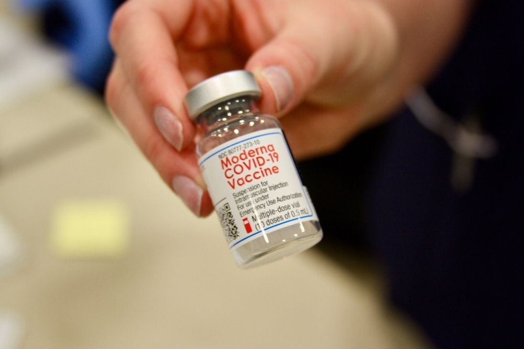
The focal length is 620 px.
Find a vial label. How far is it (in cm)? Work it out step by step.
Position in the image: (255, 186)
Edge pixels: (234, 139), (276, 230)
Apparent size = √((276 − 234)² + (230 − 139)²) = 100 px
Real size ≈ 2.5 cm
Depth = focal length × real size / apparent size = 620 × 2.5 / 100 = 15.5 cm
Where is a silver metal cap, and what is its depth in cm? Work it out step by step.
Position in the image: (220, 90)
Edge pixels: (184, 104), (254, 78)
Apparent size = √((254 − 184)² + (104 − 78)²) = 75 px
Real size ≈ 1.9 cm
Depth = focal length × real size / apparent size = 620 × 1.9 / 75 = 15.7 cm
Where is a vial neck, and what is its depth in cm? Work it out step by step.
Position in the image: (227, 112)
Edge pixels: (198, 123), (254, 101)
Apparent size = √((254 − 198)² + (123 − 101)²) = 60 px
Real size ≈ 1.6 cm
Depth = focal length × real size / apparent size = 620 × 1.6 / 60 = 16.5 cm
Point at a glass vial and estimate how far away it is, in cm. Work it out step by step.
Position in the image: (250, 172)
Edge pixels: (213, 76), (282, 257)
Apparent size = √((282 − 213)² + (257 − 76)²) = 194 px
Real size ≈ 4.9 cm
Depth = focal length × real size / apparent size = 620 × 4.9 / 194 = 15.7 cm
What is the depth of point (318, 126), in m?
0.238
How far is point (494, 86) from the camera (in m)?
0.228
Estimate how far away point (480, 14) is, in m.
0.229
